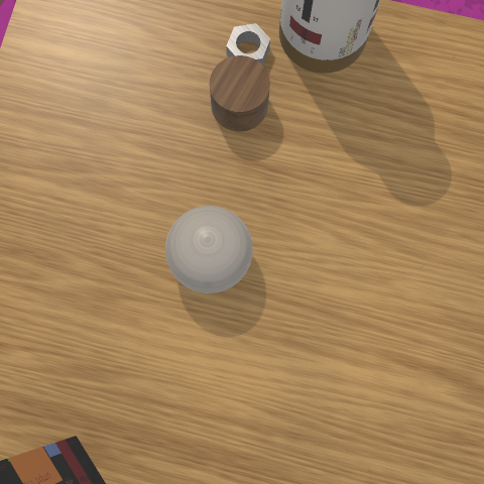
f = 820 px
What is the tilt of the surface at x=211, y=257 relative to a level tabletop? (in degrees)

23 degrees

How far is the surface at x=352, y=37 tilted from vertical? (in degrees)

0 degrees

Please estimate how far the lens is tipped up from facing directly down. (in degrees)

13 degrees

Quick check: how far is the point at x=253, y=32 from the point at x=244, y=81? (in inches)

1.5in

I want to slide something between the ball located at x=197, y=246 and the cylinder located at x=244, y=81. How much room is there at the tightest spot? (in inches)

1.8in

